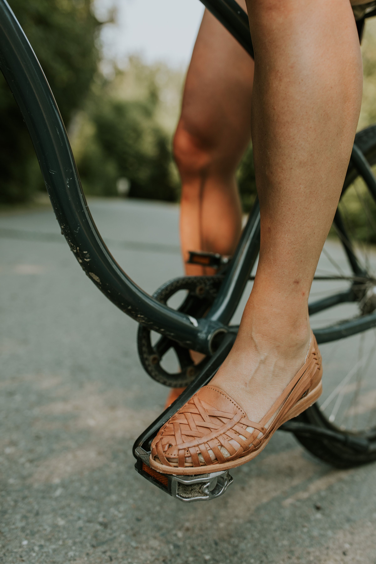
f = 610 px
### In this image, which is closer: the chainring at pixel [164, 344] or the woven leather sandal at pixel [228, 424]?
The woven leather sandal

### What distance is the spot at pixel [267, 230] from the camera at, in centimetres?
Roughly 73.3 centimetres

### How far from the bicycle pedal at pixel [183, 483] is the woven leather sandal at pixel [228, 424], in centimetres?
Roughly 8.3 centimetres

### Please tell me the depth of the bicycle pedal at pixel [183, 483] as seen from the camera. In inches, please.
Roughly 26.9 inches

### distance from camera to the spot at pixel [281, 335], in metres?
Roughly 0.743 metres

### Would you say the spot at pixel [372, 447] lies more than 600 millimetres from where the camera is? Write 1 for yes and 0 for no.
1

